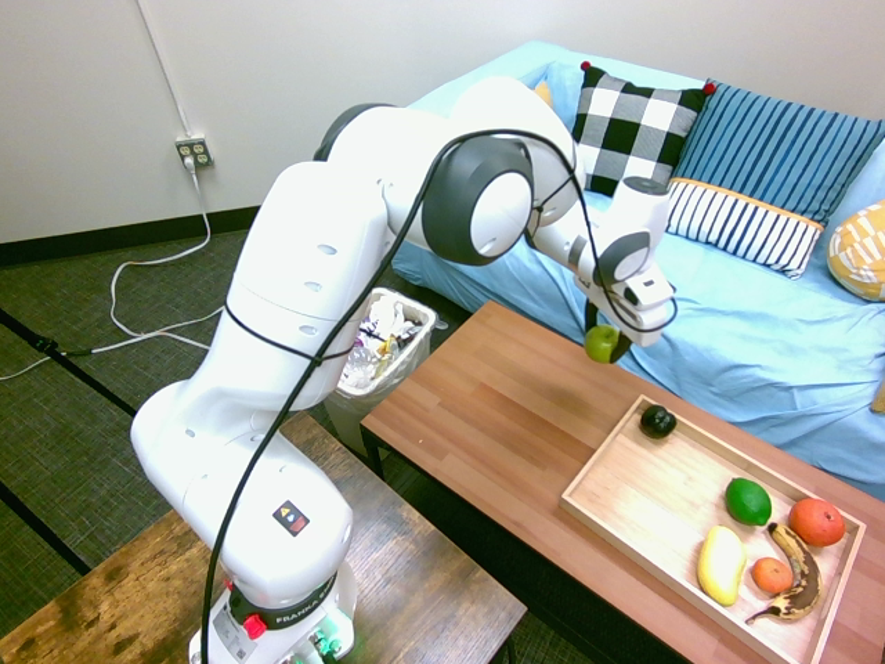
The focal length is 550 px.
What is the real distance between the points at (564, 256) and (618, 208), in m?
0.10
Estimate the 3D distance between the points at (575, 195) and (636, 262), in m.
0.25
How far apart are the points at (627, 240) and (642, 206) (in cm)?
5.9
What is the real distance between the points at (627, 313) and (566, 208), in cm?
37.7
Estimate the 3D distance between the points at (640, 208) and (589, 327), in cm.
31.5
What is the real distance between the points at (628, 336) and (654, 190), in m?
0.27
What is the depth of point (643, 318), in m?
0.87
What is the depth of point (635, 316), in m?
0.90
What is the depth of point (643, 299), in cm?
84.9
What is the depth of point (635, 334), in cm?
90.8
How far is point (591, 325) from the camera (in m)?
1.04
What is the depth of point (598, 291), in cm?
97.1
